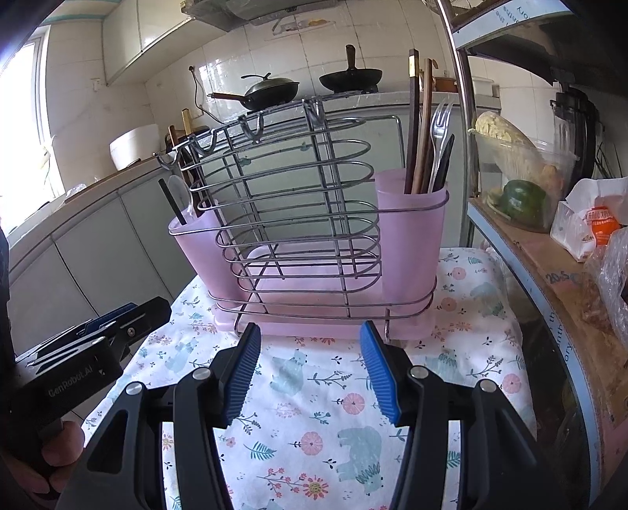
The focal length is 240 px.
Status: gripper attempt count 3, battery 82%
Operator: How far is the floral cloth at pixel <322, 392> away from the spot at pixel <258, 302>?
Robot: 12 cm
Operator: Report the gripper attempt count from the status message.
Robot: 3 attempts
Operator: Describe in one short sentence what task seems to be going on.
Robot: A hand-held gripper is facing a dish rack on a table, perhaps to put away or take out utensils.
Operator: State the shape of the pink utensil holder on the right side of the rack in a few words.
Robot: A tapered, open-topped cup
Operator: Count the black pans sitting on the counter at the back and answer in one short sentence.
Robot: There are two black pans on the back counter.
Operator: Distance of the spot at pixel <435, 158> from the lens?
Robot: 16 cm from the camera.
